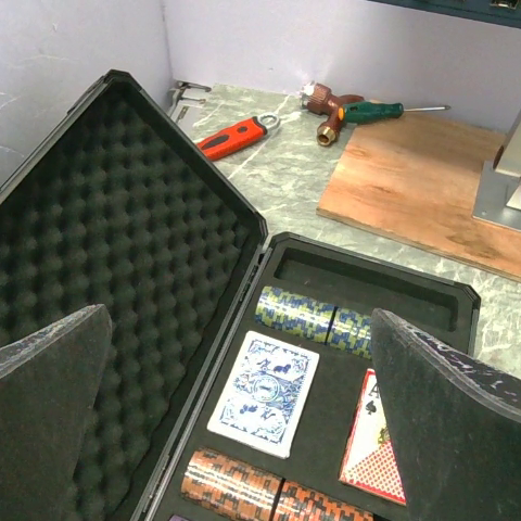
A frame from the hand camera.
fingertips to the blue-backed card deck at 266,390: 25.0 centimetres
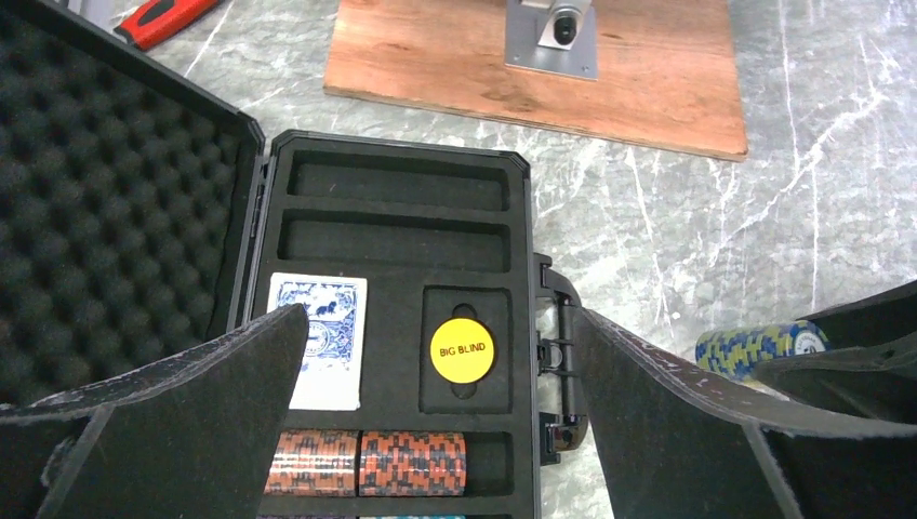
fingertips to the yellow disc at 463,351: 20.5 centimetres
